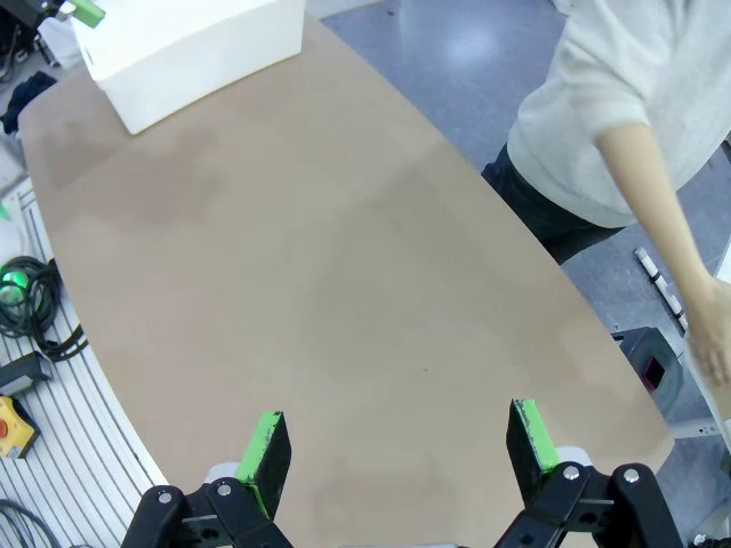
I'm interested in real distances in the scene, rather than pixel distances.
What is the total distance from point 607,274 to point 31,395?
6.419 feet

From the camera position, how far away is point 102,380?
1.836 ft

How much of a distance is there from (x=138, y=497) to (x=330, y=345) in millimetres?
394

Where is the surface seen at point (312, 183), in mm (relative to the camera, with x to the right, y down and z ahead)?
(-72, -141, 563)

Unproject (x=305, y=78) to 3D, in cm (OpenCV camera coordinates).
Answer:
(-9.8, -34.6, 63.0)

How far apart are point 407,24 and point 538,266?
85.48 inches

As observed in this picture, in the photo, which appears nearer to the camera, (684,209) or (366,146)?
(366,146)

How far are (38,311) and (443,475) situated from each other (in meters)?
0.697

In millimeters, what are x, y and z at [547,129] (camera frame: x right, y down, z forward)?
(292, -246, 582)

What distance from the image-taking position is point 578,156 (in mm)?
560

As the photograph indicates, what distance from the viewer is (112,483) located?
50.7cm

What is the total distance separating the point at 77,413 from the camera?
1.754ft

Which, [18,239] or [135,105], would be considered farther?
[18,239]

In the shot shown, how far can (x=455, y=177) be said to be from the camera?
1.944 feet

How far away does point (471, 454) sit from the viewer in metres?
0.469

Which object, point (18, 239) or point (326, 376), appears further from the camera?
point (18, 239)

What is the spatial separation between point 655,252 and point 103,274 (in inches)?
83.84

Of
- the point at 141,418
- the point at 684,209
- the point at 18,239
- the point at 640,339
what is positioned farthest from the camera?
the point at 684,209

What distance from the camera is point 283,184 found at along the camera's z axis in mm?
558

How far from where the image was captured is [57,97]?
1.917 feet

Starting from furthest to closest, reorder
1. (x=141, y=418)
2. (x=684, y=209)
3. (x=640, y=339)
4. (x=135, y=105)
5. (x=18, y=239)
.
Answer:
(x=684, y=209) > (x=640, y=339) > (x=18, y=239) > (x=135, y=105) > (x=141, y=418)

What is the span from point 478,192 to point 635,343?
0.875 metres

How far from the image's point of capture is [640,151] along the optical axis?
1.315 ft
